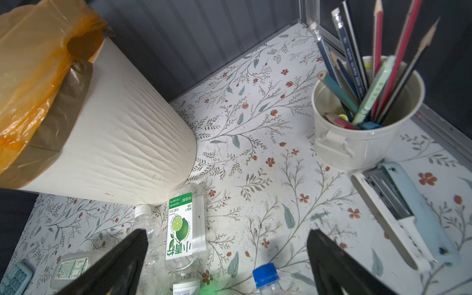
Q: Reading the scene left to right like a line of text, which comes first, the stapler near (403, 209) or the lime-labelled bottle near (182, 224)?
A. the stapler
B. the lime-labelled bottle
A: B. the lime-labelled bottle
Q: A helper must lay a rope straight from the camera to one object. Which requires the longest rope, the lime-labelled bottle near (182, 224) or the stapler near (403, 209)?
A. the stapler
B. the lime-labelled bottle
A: B. the lime-labelled bottle
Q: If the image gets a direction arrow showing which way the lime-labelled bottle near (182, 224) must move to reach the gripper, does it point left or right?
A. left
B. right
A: B. right
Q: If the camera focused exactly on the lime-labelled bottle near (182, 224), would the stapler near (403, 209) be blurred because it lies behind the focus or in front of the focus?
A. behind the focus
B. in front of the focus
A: B. in front of the focus
